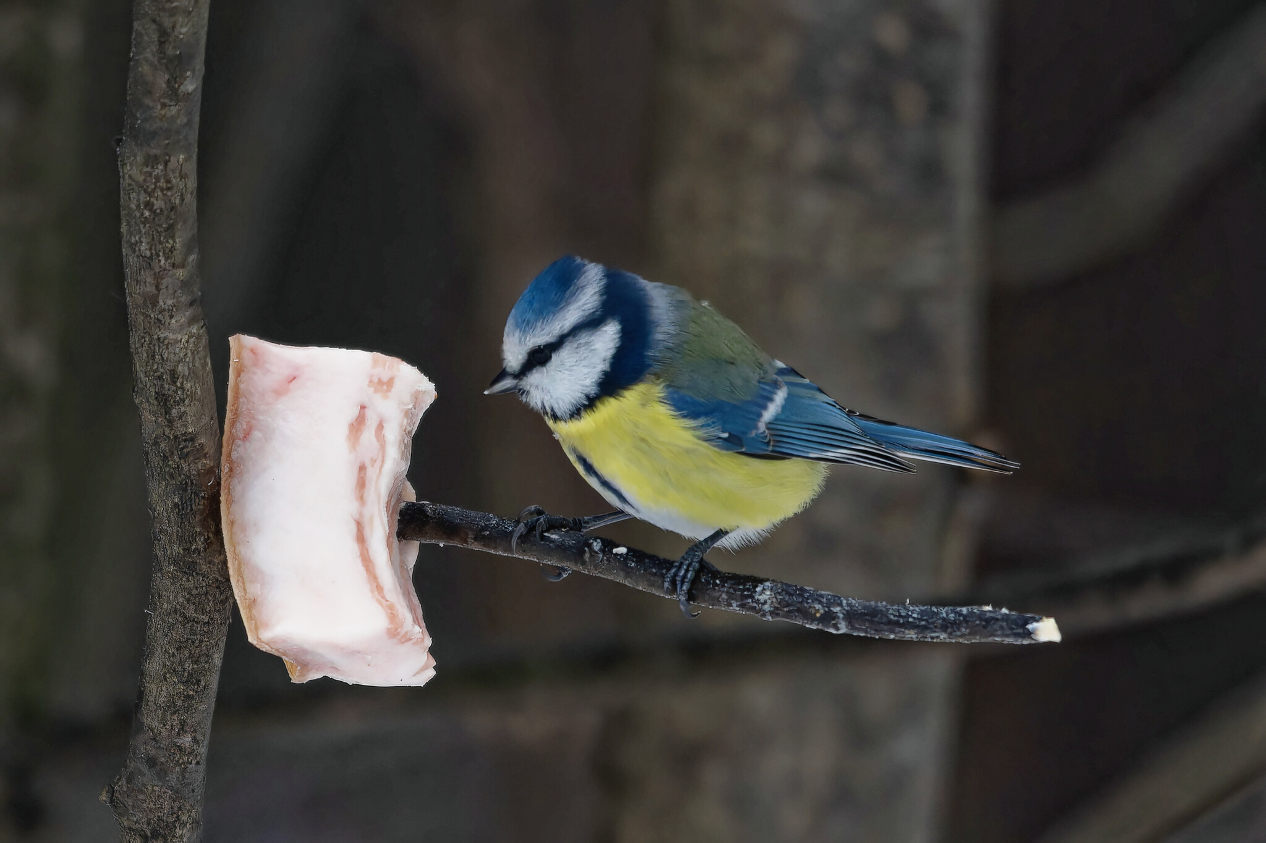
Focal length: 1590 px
the blue tit bird distance to camera - 37.8 centimeters
the point at [630, 361] ↔ the point at [33, 402] distance - 21.0 centimeters
camera proximity the point at [630, 361] vs the point at [190, 695] - The point at [190, 695]
distance from camera to the point at [33, 402] - 48.2 centimeters
the point at [69, 48] camera range - 48.1 centimeters
